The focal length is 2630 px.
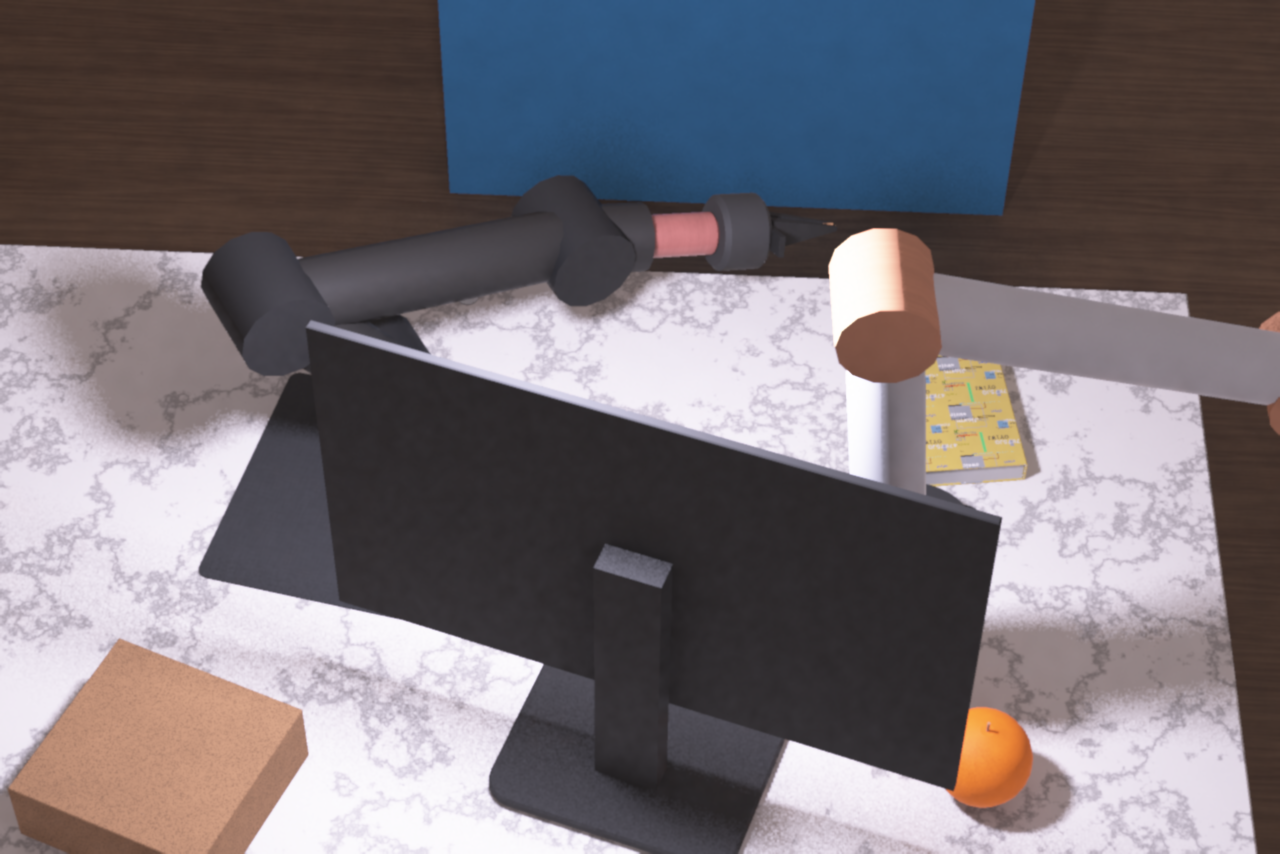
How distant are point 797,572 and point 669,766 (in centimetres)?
31.7

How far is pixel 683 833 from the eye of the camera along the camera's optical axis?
2.16m

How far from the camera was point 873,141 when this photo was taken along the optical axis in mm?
3556

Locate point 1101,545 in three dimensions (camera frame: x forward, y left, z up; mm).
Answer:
(2380, -418, -107)

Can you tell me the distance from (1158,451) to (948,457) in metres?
0.20

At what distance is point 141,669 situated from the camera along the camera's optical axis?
7.203 ft

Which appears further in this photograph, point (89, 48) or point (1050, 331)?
point (89, 48)

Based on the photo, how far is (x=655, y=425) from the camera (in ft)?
6.21

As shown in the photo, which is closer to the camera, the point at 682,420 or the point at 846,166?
the point at 682,420

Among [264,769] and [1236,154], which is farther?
[1236,154]

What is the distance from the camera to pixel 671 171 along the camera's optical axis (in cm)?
361.5

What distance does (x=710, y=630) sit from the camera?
204.5 centimetres

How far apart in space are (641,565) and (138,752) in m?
0.46

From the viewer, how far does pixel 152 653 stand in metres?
2.21

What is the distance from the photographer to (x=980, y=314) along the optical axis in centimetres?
193.1

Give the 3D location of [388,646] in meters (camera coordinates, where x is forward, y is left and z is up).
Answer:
(2.297, 0.220, -0.192)

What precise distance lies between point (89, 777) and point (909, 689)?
2.187 feet
